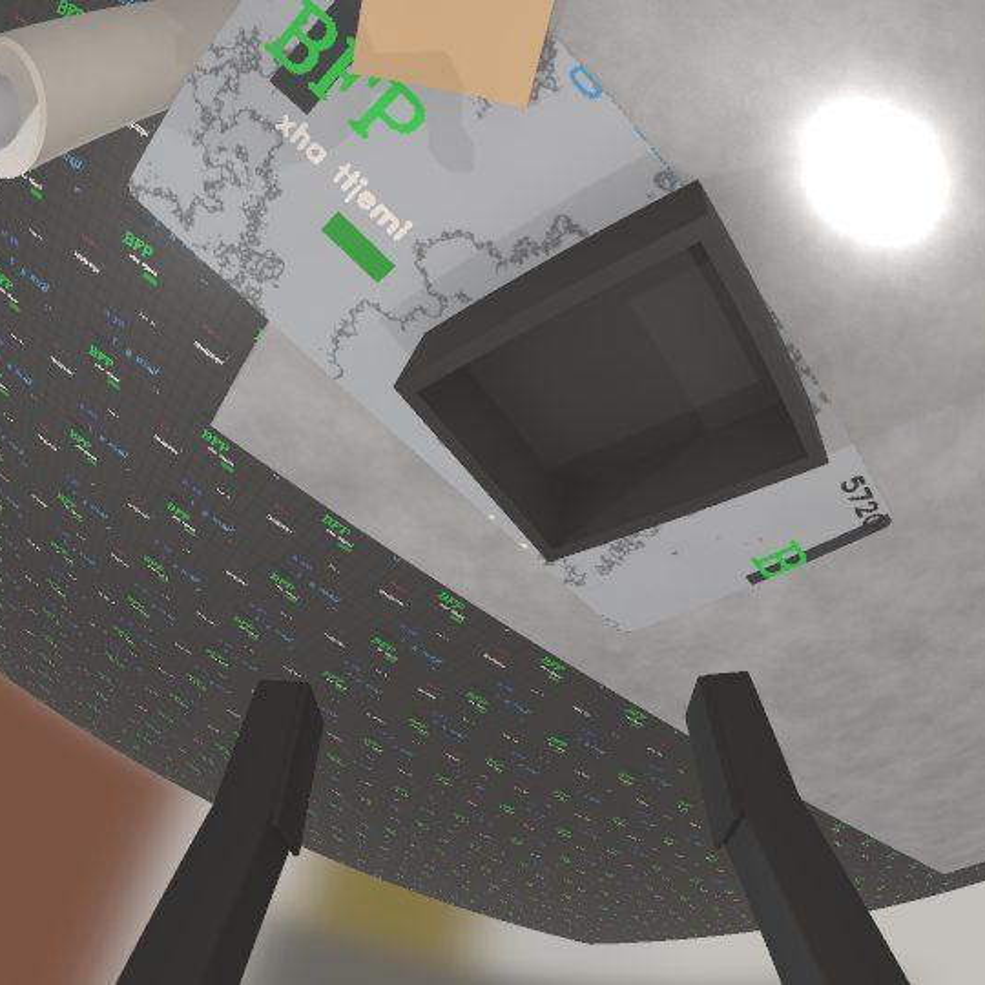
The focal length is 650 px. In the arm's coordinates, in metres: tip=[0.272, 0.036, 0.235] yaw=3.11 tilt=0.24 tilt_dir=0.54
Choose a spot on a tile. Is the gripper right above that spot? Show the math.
Tile: pixel (455, 44)
Spot straight below the gripper: (588, 290)
Error right in the picture ≈ -0.062 m
Error up in the picture ≈ 0.091 m
Picture right, in the arm's axes = (cos(yaw), sin(yaw)) = (cos(3.11), sin(3.11)) = (-1.000, 0.032)
Picture up, in the arm's axes = (-sin(yaw), cos(yaw)) = (-0.032, -1.000)
Move = error right × picture right + error up × picture up = -0.062 × (-1.000, 0.032) + 0.091 × (-0.032, -1.000) = (0.059, -0.093) m
Target = tip + move = (0.272, 0.036) + (0.059, -0.093) = (0.331, -0.057) m
Length of the move = √(0.059² + (-0.093)²) = 0.110 m
Lined up (within 0.02 m)? 0.110 ≥ 0.02, so no
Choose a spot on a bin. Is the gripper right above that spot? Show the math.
Bin: pixel (619, 382)
Spot straight below the gripper: (588, 290)
Error right in the picture ≈ 0.016 m
Error up in the picture ≈ -0.072 m
Picture right, in the arm's axes = (cos(yaw), sin(yaw)) = (cos(3.11), sin(3.11)) = (-1.000, 0.032)
Picture up, in the arm's axes = (-sin(yaw), cos(yaw)) = (-0.032, -1.000)
Move = error right × picture right + error up × picture up = 0.016 × (-1.000, 0.032) + (-0.072) × (-0.032, -1.000) = (-0.014, 0.073) m
Target = tip + move = (0.272, 0.036) + (-0.014, 0.073) = (0.258, 0.109) m
Length of the move = √((-0.014)² + 0.073²) = 0.074 m
Lined up (within 0.02 m)? 0.074 ≥ 0.02, so no
